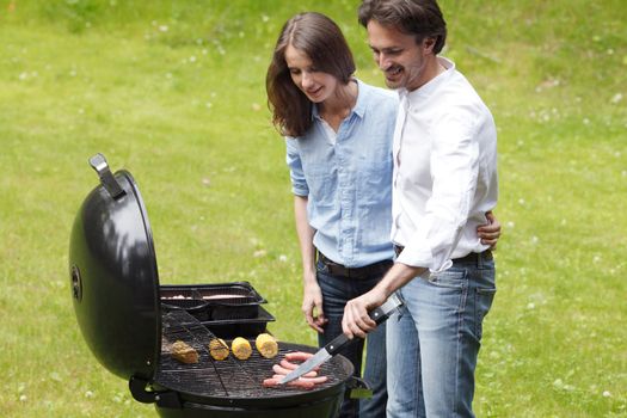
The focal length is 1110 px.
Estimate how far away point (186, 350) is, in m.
3.674
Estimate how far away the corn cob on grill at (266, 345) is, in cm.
384.2
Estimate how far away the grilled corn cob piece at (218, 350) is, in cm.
375.8
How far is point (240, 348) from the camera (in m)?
3.799
